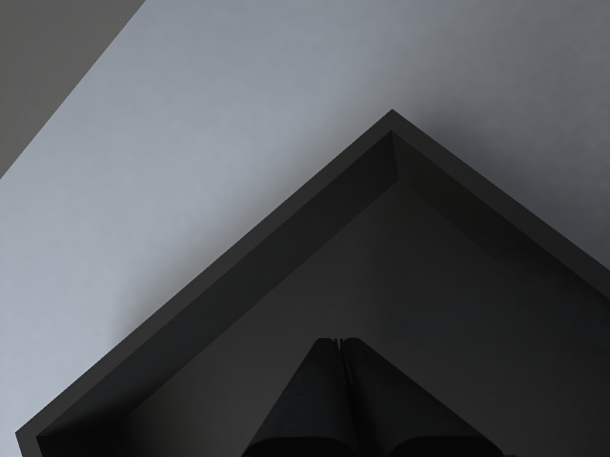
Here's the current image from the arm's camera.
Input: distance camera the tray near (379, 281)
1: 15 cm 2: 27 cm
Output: 1
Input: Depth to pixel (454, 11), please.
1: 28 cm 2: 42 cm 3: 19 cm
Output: 3
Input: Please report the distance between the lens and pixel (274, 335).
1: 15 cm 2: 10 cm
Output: 1
